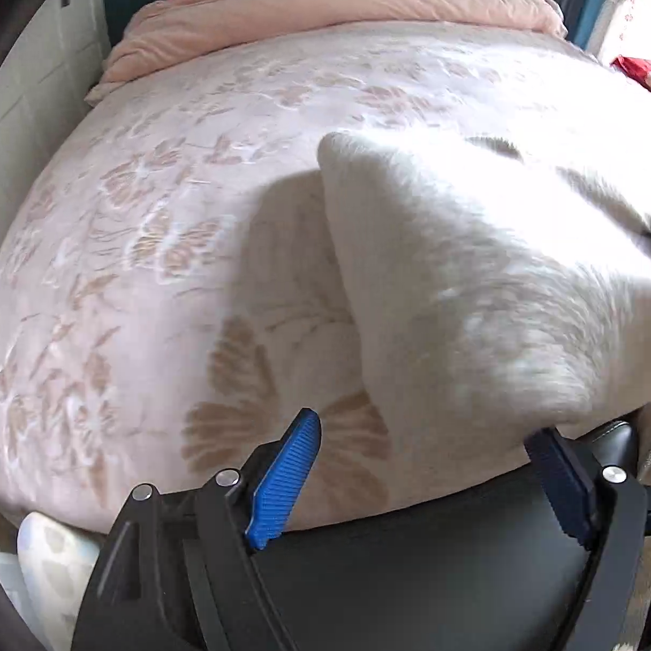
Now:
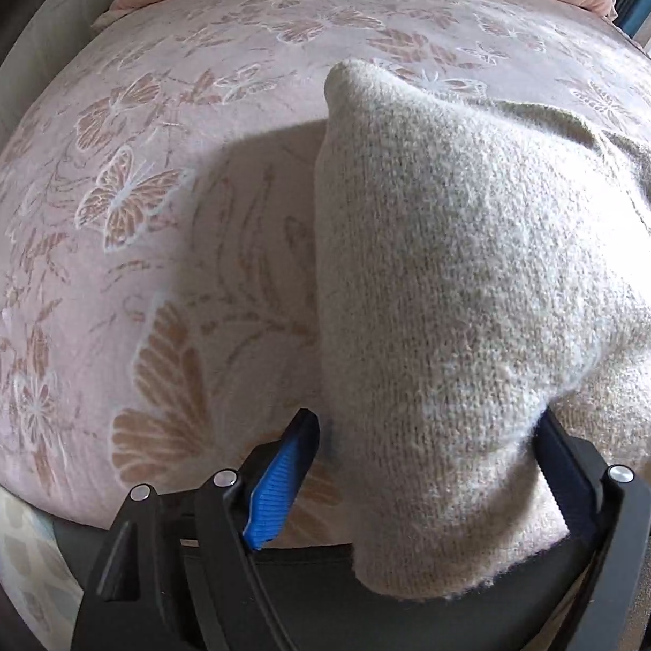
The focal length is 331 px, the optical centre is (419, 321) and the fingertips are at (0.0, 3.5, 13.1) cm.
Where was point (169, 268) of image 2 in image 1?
[229, 289]
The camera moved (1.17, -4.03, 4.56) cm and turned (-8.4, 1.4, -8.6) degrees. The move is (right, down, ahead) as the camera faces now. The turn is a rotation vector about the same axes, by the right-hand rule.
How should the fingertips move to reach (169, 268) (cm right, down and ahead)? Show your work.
Match in image 1: (229, 289)
Lens distortion: significant, but it mostly cancels in the depth
With the camera's turn undone = (229, 289) rotated by (8.4, -1.4, 8.6) degrees = (223, 208)
Disparity in y = 208 − 268 = -60 px
Pixels from centre = 208 − 321 = -113 px
Depth = (focal length × move down − pixels from centre × move ahead) / disparity = (331 × (-4.03) − (-113) × 4.56) / (-60) = (-1333.93 − (-515.28)) / (-60) = -818.65 / (-60) = 13.6 cm
Right of the camera ≈ -13.2 cm
Down from the camera ≈ -2.8 cm
Offset = (right, down, depth) − fingertips = (-13.2, -2.8, 13.6) − (0.0, 3.5, 13.1) = (-13.2, -6.3, 0.5) cm
If I closed now, would that point be between the fingertips? no
